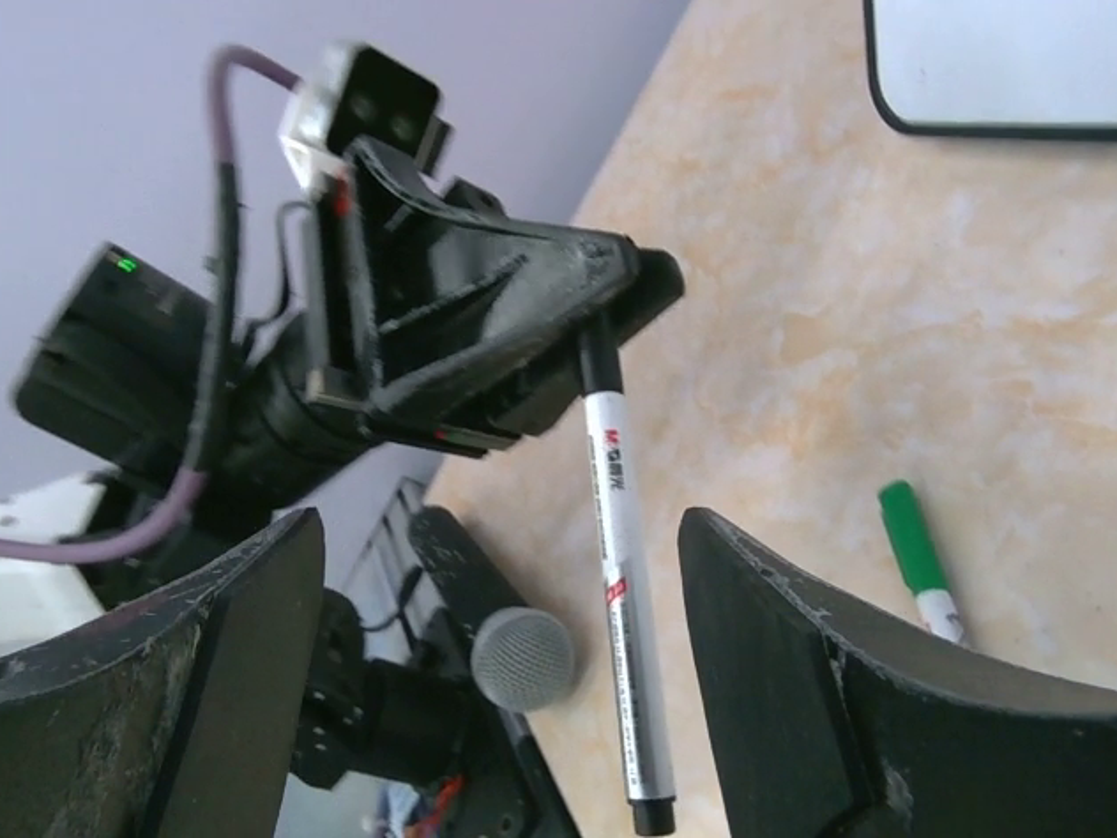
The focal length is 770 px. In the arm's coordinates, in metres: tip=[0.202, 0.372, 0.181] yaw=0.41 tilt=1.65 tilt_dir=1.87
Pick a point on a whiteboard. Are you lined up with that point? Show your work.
Whiteboard: at (1057, 64)
Going straight down, the gripper lands at: (990, 748)
Offset right in the image ≈ 0.133 m
Offset up in the image ≈ 0.159 m
Image right, in the arm's axes = (cos(yaw), sin(yaw)) = (cos(0.41), sin(0.41)) = (0.917, 0.399)
Image up, in the arm's axes = (-sin(yaw), cos(yaw)) = (-0.399, 0.917)
Move = offset right × image right + offset up × image up = 0.133 × (0.917, 0.399) + 0.159 × (-0.399, 0.917) = (0.059, 0.199) m
Target = tip + move = (0.202, 0.372) + (0.059, 0.199) = (0.261, 0.571) m
Distance to move = √(0.059² + 0.199²) = 0.208 m
Lined up (within 0.02 m)? 0.208 ≥ 0.02, so no
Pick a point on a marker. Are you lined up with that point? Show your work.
Marker: at (912, 547)
Going straight down, the gripper lands at: (990, 748)
Offset right in the image ≈ 0.009 m, after correcting for the viewing angle (in raw pixels, the point is left of the landing spot)
Offset up in the image ≈ 0.060 m
Image right, in the arm's axes = (cos(yaw), sin(yaw)) = (cos(0.41), sin(0.41)) = (0.917, 0.399)
Image up, in the arm's axes = (-sin(yaw), cos(yaw)) = (-0.399, 0.917)
Move = offset right × image right + offset up × image up = 0.009 × (0.917, 0.399) + 0.060 × (-0.399, 0.917) = (-0.016, 0.059) m
Target = tip + move = (0.202, 0.372) + (-0.016, 0.059) = (0.186, 0.431) m
Distance to move = √((-0.016)² + 0.059²) = 0.061 m
Lined up (within 0.02 m)? 0.061 ≥ 0.02, so no
